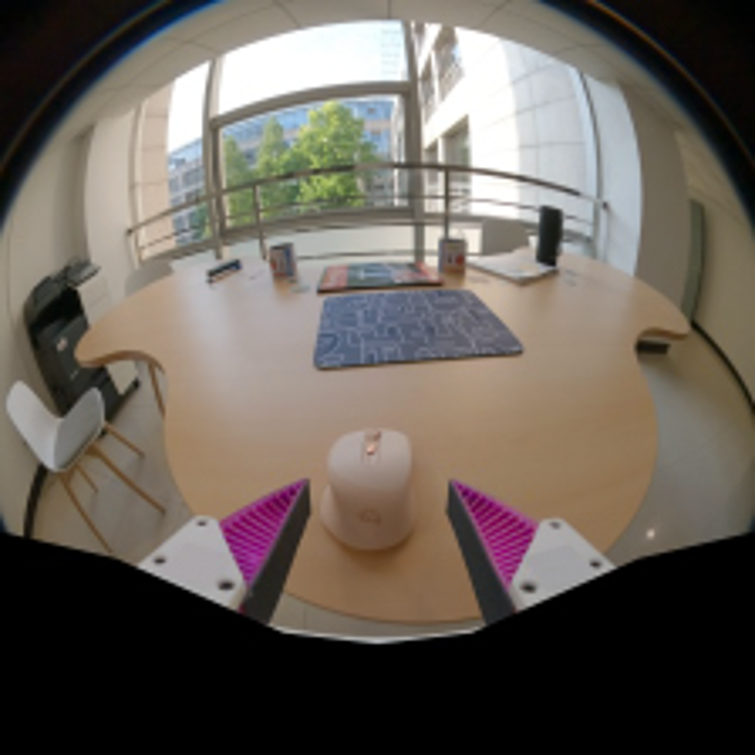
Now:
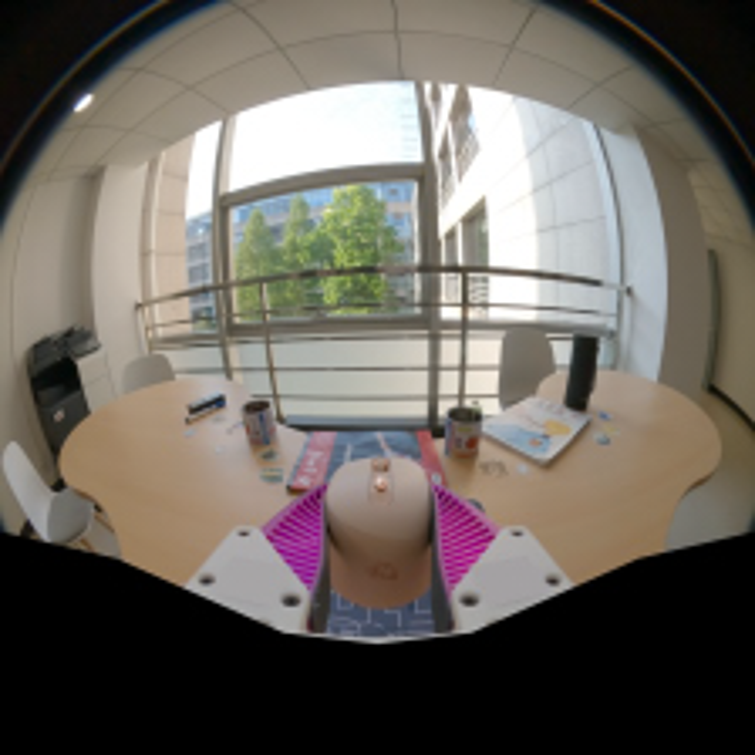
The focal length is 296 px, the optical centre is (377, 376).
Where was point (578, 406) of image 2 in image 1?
[547, 261]
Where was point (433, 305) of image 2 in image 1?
[416, 197]
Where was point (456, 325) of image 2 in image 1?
[439, 215]
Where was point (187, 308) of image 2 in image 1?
[175, 224]
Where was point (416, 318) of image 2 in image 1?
[401, 209]
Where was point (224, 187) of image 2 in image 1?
[214, 110]
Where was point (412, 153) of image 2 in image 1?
[394, 74]
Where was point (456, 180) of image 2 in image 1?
[438, 100]
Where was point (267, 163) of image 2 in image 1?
[258, 88]
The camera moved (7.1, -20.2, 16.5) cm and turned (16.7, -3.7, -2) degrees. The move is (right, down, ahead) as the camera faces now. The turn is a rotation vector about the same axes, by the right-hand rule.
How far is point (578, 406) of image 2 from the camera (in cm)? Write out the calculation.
Match in image 1: (547, 261)
Lens distortion: too large to triangulate
Depth by eye ≈ 68.8 cm
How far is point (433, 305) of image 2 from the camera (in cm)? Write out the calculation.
Match in image 1: (416, 197)
Lens distortion: too large to triangulate
Depth by eye ≈ 181.5 cm
